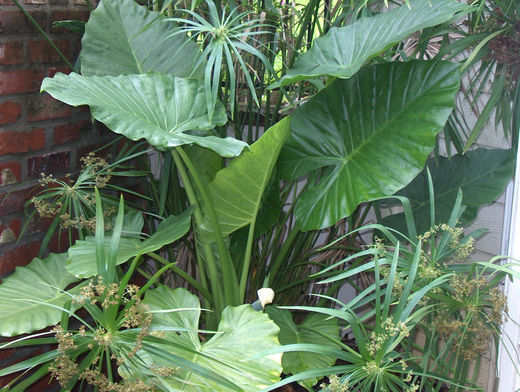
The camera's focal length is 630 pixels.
1. What distance separates the large green leaf at (147, 107) from the camera?
a: 65 centimeters
b: 97 centimeters
c: 146 centimeters
d: 218 centimeters
c
2. Any idea how far the thick green stalk at (206, 247) is from the red brick at (46, 109)?
a: 18 centimeters
b: 31 centimeters
c: 10 centimeters
d: 56 centimeters
d
3. Tell me how far into the scene the spot at pixel (421, 129) sits, measured from the camera.
a: 243 centimeters
b: 144 centimeters
b
4. Measure the spot at pixel (8, 195) to the large green leaf at (147, 107), straight line.
a: 169 centimeters
b: 322 centimeters
c: 46 centimeters
d: 88 centimeters
c
